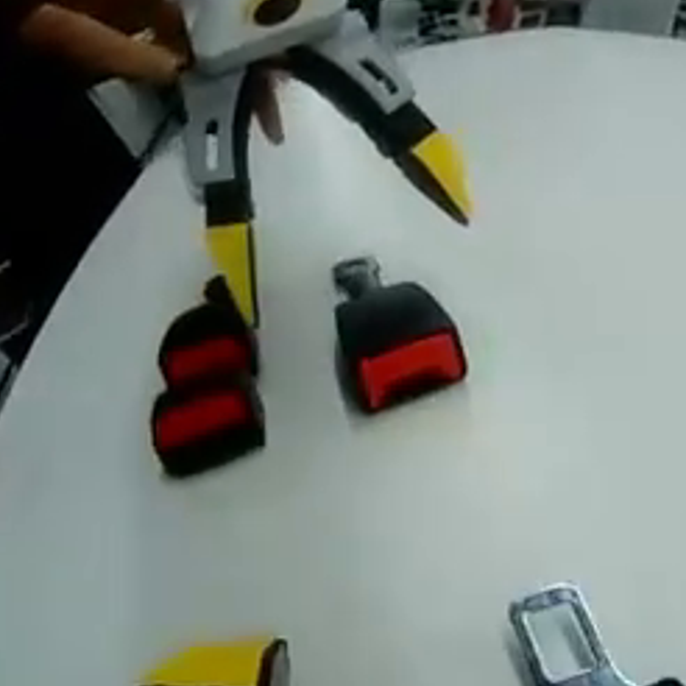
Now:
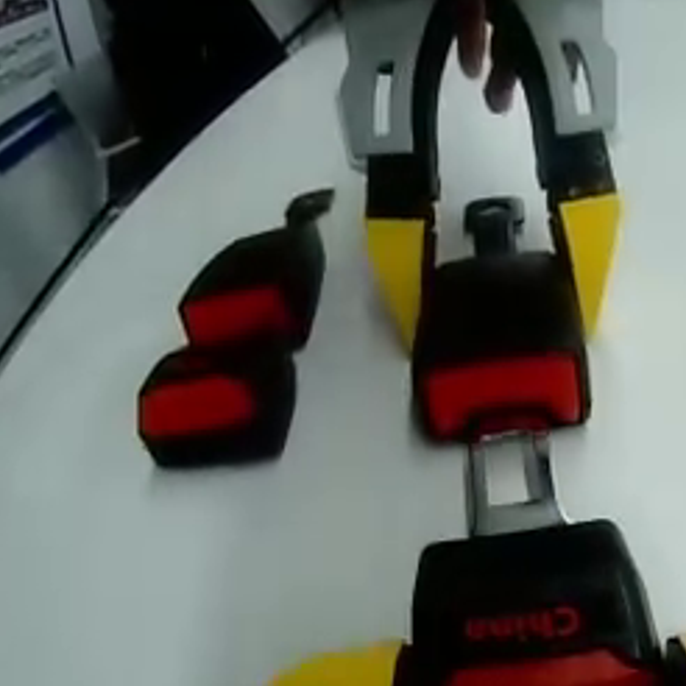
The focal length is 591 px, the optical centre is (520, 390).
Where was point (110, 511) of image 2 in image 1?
[132, 520]
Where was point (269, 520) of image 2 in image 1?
[268, 486]
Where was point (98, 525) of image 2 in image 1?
[126, 532]
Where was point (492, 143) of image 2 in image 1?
[353, 216]
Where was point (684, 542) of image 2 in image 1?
[552, 428]
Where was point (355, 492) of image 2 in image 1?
[326, 453]
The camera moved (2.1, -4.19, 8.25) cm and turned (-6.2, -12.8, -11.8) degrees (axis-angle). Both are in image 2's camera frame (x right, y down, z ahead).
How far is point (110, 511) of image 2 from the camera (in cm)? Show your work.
Same point in image 1: (132, 520)
Lens distortion: too large to triangulate
Depth by eye: about 17.0 cm
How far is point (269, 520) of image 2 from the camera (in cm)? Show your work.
Same point in image 1: (268, 486)
Lens distortion: too large to triangulate
Depth by eye: about 16.4 cm
